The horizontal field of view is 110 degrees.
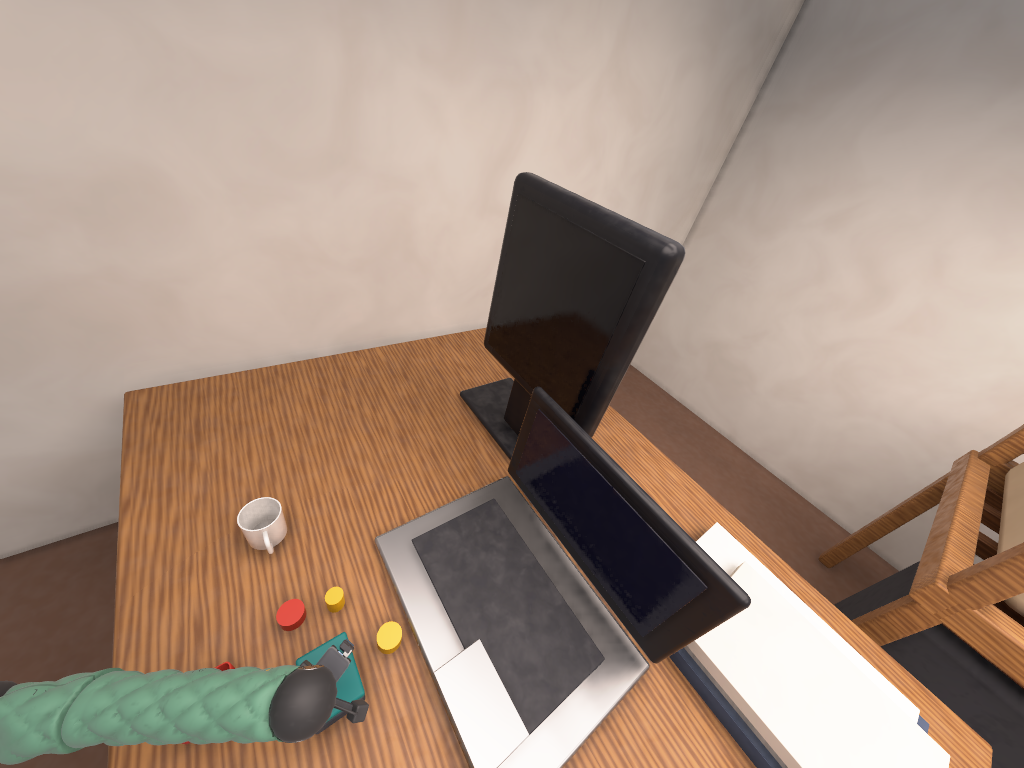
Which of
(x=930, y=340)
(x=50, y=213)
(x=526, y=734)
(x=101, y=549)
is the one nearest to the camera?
(x=526, y=734)

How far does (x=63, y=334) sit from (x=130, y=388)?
10.00 inches

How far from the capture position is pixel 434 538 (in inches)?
40.07

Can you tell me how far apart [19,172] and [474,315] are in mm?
1535

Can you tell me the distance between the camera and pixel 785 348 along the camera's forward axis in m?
2.477

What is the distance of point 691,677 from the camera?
913 mm

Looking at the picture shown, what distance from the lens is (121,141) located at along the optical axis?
95.0 centimetres

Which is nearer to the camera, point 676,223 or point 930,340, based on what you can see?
point 930,340

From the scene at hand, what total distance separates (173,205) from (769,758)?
2.100 meters

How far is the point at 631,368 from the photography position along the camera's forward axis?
3.470 m

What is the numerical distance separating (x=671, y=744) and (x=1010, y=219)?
103.24 inches

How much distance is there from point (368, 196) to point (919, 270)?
2.752 metres

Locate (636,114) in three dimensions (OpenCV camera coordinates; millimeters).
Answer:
(632, -1368, 1839)

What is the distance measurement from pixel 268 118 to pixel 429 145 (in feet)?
1.710

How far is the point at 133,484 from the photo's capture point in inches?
39.79

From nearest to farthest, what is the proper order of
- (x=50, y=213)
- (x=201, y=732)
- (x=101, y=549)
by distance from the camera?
(x=201, y=732) < (x=50, y=213) < (x=101, y=549)

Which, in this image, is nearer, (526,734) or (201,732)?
(201,732)

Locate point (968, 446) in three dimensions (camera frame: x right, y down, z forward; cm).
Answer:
(242.4, 33.2, 192.5)

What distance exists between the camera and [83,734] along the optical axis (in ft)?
1.712

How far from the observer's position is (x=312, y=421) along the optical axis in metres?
1.302

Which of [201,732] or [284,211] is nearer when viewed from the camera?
[201,732]

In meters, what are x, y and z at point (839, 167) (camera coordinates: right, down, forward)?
(1.864, -1.232, 2.064)

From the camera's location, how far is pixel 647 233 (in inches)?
31.08
